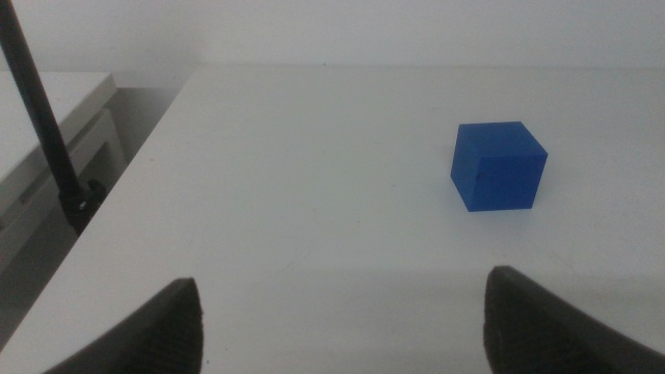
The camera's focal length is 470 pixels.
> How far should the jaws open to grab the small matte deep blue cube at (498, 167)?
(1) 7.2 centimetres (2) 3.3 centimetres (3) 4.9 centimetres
1
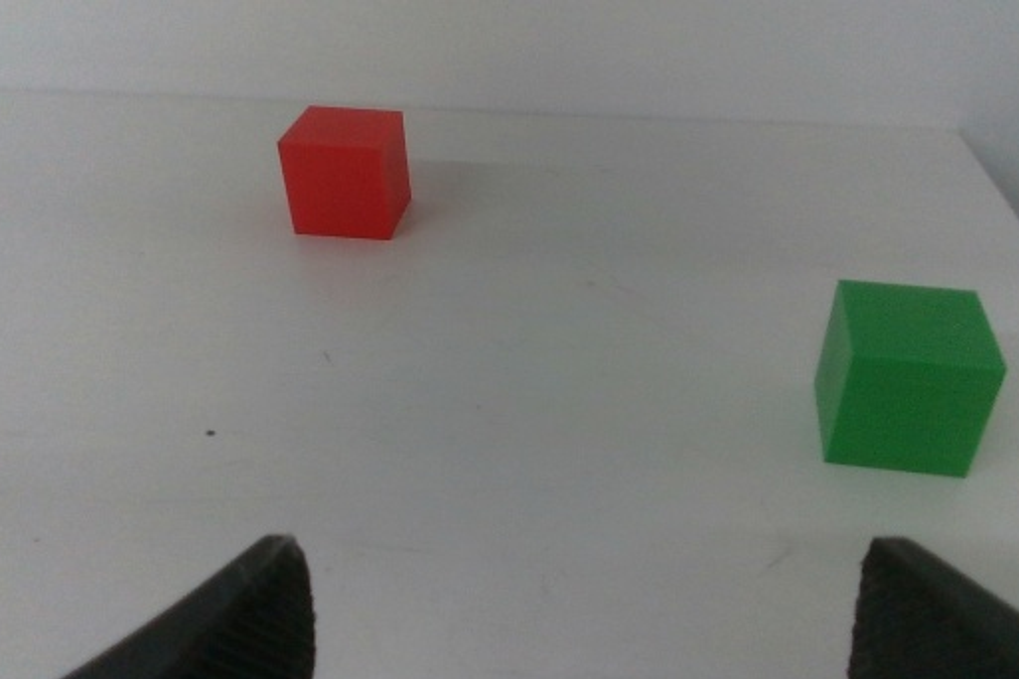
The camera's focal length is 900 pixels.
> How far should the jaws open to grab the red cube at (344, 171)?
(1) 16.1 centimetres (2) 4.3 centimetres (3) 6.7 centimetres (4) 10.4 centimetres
3
